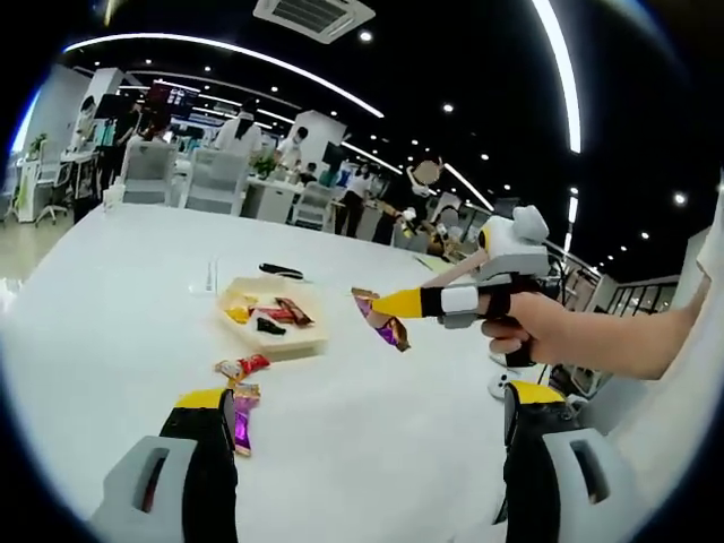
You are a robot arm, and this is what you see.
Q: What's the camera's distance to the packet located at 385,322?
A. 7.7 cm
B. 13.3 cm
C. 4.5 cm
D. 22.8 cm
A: D
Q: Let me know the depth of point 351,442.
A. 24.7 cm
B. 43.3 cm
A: A
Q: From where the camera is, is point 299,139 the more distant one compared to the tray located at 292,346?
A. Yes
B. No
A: A
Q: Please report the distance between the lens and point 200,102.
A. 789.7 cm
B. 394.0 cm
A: B
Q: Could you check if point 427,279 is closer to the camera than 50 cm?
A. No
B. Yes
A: A
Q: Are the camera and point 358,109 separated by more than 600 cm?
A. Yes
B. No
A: B
